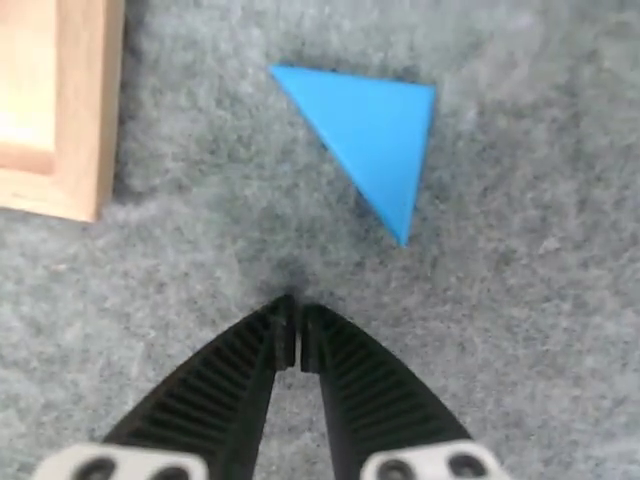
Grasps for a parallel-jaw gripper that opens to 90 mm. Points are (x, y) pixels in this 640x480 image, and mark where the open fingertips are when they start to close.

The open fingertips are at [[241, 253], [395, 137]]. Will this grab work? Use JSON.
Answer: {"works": false, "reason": "finger_hits_object"}

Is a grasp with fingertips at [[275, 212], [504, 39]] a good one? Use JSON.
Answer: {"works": true}

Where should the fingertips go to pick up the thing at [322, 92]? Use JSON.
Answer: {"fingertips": [[295, 187], [470, 56]]}

